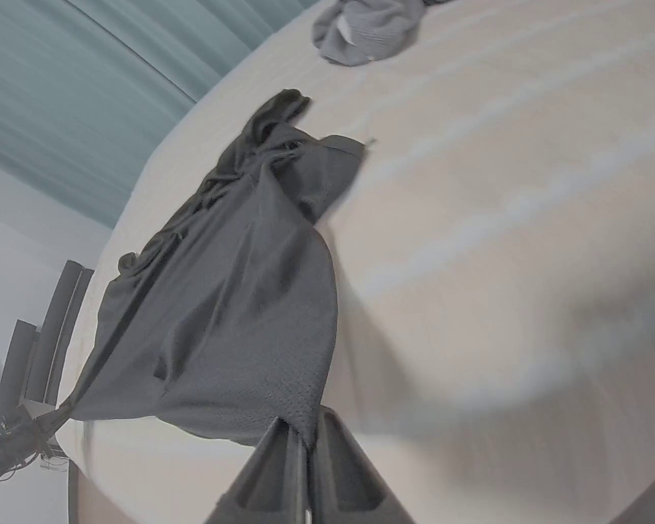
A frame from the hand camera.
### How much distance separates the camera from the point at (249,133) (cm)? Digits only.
26.2

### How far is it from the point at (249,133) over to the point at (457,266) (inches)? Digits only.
9.7

